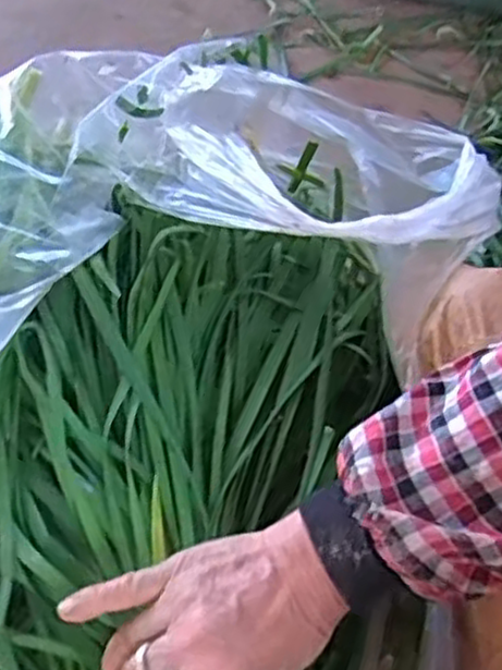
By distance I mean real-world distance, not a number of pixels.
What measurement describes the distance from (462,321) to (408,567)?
15.7 cm

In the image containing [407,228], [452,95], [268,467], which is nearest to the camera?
[407,228]

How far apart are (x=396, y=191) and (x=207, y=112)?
0.476 ft

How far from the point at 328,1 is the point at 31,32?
1.592ft

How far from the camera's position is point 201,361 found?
0.52 metres

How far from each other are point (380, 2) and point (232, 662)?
3.648 feet

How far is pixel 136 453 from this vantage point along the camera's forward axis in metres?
0.48

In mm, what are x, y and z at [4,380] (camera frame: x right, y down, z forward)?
(-152, 27, 501)

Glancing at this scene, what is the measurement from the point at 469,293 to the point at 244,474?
0.17m

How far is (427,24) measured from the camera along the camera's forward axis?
1.22m

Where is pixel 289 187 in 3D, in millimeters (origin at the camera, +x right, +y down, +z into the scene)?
(30, -115, 616)

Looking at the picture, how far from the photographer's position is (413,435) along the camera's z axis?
0.40 meters

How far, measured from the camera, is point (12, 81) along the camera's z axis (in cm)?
55.7

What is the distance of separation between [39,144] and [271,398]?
238mm

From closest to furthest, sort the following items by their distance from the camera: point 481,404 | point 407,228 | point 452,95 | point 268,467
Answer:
point 481,404 < point 407,228 < point 268,467 < point 452,95

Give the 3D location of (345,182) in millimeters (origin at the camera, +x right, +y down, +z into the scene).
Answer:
(73, -117, 604)

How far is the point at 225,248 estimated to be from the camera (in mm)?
572

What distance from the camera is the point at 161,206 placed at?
0.55 metres

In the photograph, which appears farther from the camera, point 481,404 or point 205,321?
point 205,321

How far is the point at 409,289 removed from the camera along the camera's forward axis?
1.700ft

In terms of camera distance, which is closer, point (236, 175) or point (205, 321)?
point (236, 175)

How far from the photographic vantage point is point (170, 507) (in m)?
0.46

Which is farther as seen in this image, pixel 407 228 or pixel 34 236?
pixel 34 236
